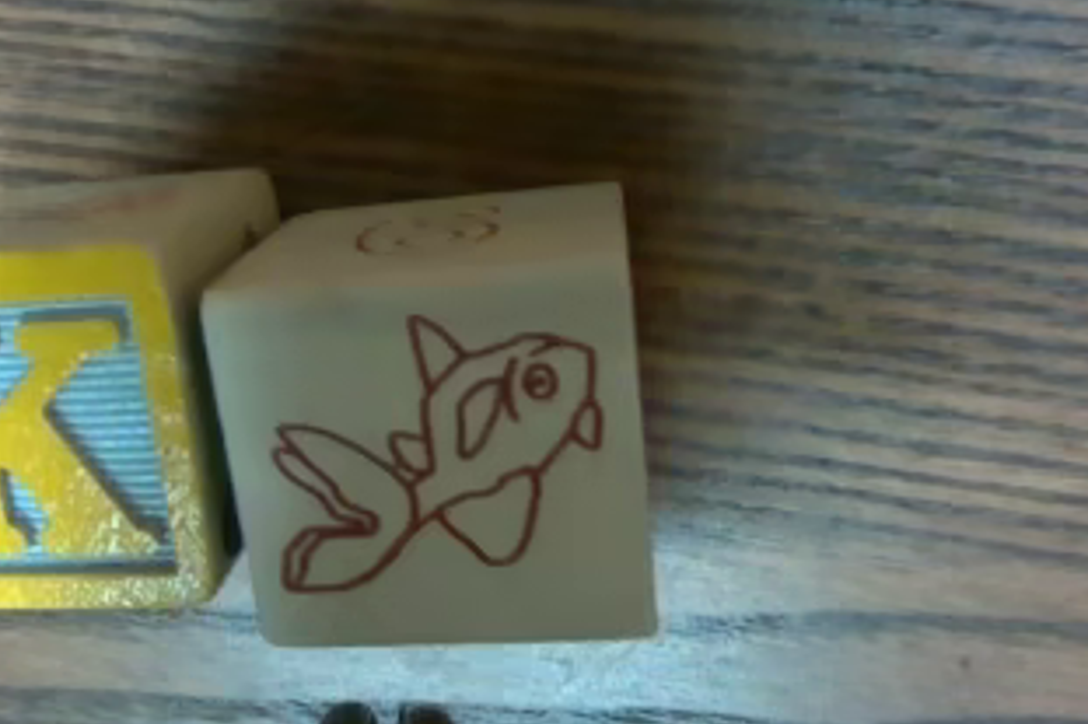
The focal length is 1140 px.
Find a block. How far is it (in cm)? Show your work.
Pixel: (418, 323)
Edge pixels: (229, 445), (637, 408)
Size in pixels = sqrt((637 - 229)**2 + (445 - 408)**2) = 410 px
Real size ~ 2.9 cm
Depth = focal length * real size / size in pixels = 1140 * 2.9 / 410 = 8.1 cm
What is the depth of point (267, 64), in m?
0.105
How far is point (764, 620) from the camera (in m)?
0.114
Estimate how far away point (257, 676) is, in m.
0.127
